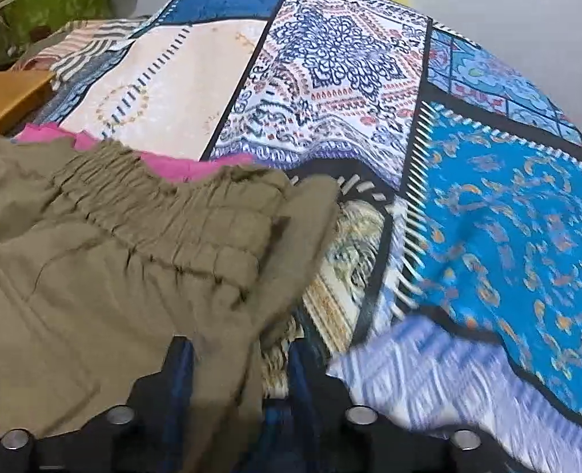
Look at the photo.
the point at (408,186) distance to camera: 231 mm
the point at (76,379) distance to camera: 109 mm
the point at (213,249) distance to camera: 145 mm
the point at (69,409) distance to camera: 100 mm
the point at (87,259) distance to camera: 145 mm
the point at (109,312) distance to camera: 129 mm
